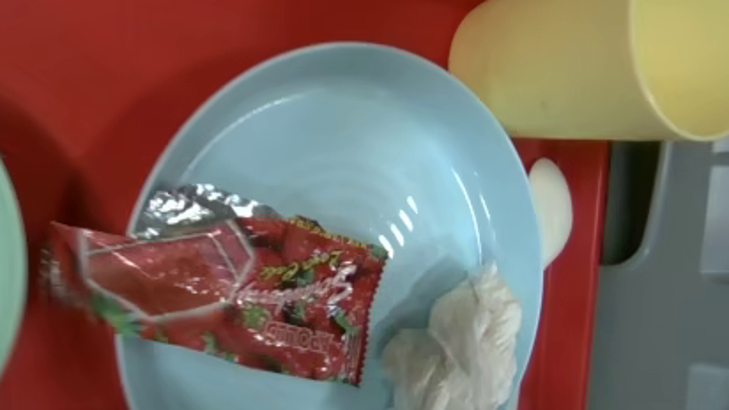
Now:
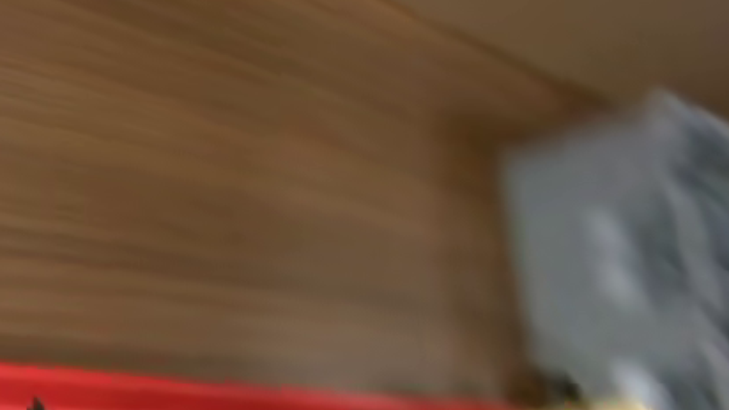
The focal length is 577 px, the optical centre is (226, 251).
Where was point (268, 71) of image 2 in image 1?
out of view
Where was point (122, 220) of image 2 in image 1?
out of view
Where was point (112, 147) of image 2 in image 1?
out of view
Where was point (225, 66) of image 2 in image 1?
out of view
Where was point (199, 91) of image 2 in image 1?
out of view
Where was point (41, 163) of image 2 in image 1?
out of view
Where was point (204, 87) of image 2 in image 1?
out of view
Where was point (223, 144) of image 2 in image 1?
out of view
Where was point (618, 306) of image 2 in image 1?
out of view
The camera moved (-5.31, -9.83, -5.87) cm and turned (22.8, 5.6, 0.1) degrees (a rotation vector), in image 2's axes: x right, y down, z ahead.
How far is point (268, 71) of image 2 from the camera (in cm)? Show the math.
Match in image 1: out of view, so can't triangulate
Depth by eye ≈ 34.4 cm
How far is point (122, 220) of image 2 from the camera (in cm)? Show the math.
Match in image 1: out of view, so can't triangulate
Depth by eye ≈ 27.5 cm
